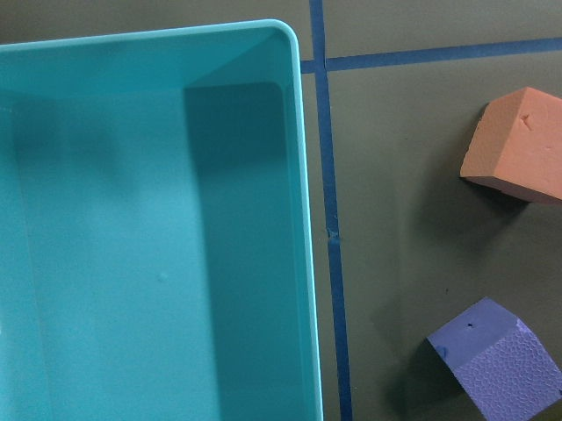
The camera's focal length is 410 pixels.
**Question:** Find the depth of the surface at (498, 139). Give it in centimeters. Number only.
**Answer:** 27.6

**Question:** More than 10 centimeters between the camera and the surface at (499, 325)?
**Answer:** yes

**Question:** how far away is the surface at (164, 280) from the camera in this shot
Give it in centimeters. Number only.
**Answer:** 33.7

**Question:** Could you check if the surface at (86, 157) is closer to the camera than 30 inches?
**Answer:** yes

